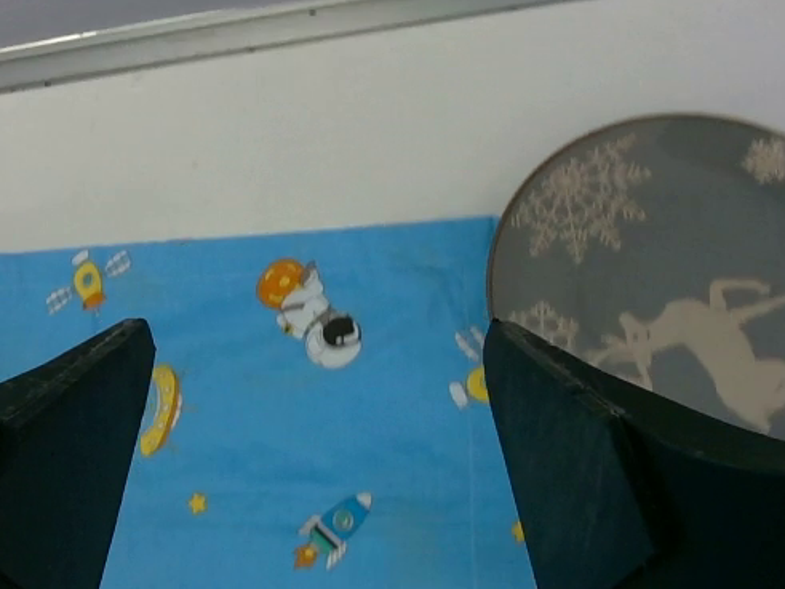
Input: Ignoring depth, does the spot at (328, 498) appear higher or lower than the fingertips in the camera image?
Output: Lower.
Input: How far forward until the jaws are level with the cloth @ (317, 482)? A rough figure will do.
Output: 2 inches.
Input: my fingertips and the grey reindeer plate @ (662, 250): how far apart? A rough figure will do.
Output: 11 inches.
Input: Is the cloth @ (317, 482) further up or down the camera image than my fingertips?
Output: Down.
